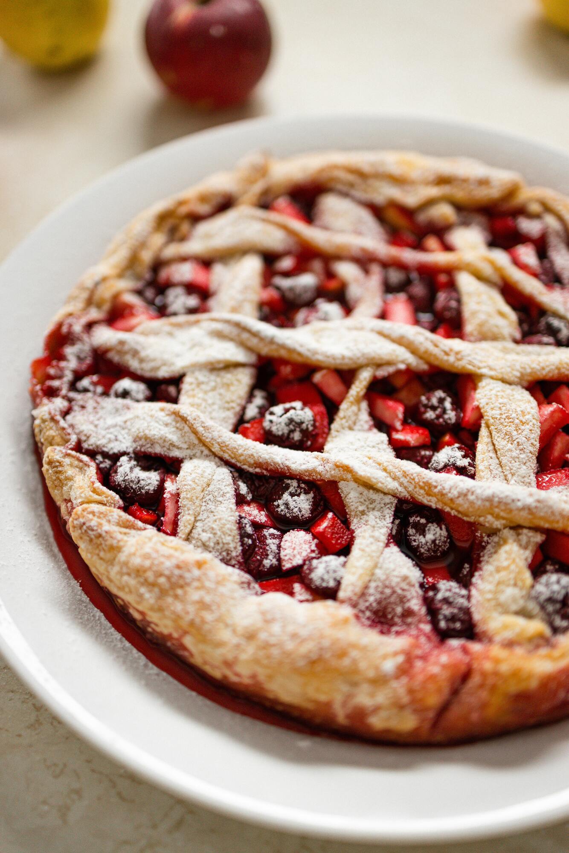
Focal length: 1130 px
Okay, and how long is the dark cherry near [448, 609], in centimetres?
about 1.9 centimetres
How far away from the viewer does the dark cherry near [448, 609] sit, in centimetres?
about 36.8 centimetres
